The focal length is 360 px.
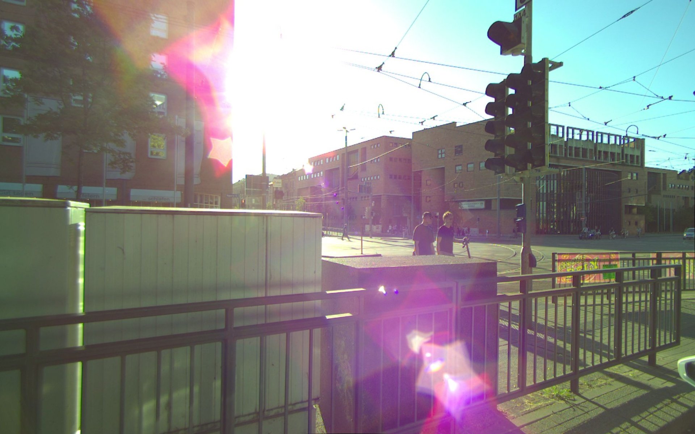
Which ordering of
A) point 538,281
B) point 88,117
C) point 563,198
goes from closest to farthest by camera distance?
point 538,281, point 88,117, point 563,198

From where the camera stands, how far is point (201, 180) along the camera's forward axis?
2655 centimetres

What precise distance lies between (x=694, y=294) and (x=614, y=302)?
8.52 feet

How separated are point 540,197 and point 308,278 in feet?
217

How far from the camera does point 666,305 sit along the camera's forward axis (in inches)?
261

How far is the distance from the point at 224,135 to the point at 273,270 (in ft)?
62.9

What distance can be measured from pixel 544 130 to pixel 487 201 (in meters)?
72.3

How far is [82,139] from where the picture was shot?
11.0 meters

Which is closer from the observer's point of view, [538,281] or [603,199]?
[538,281]

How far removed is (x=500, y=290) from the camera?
28.2 feet

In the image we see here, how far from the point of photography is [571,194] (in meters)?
64.9

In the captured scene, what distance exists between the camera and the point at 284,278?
9801mm

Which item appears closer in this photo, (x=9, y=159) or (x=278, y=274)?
(x=278, y=274)

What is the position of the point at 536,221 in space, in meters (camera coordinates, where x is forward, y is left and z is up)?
(65.23, -34.11, -0.31)

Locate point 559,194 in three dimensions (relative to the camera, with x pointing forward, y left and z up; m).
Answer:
(65.11, -38.32, 4.37)

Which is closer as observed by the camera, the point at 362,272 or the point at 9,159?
the point at 362,272

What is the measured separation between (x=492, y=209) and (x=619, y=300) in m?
59.4

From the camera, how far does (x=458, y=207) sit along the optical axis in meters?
62.7

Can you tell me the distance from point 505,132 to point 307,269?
7.87m

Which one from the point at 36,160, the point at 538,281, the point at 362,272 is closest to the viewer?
the point at 538,281

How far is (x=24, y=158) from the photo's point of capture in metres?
18.2

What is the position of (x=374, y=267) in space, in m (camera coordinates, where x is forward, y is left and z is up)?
(12.39, -0.84, -1.60)

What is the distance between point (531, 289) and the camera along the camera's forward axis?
8669 millimetres
